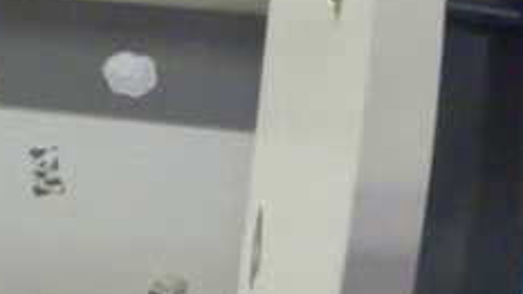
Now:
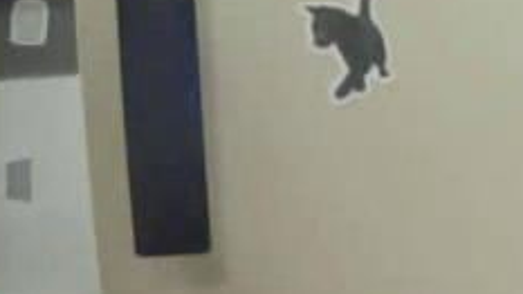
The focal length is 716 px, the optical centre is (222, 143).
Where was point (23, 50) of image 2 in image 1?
out of view
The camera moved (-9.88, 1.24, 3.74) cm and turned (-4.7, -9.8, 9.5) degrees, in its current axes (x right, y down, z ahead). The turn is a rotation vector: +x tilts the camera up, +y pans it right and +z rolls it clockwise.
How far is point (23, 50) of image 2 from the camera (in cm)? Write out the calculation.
Match in image 1: out of view, so can't triangulate
Depth ~ 70.5 cm
